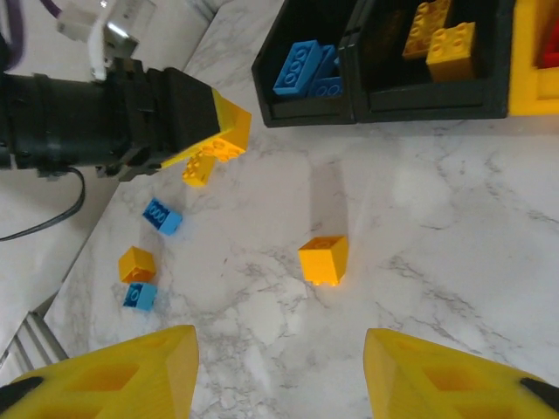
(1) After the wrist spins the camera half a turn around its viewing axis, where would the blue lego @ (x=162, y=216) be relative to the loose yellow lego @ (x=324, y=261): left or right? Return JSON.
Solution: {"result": "right"}
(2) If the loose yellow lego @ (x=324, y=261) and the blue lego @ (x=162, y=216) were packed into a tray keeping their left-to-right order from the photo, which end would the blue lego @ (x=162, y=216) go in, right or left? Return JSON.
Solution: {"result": "left"}
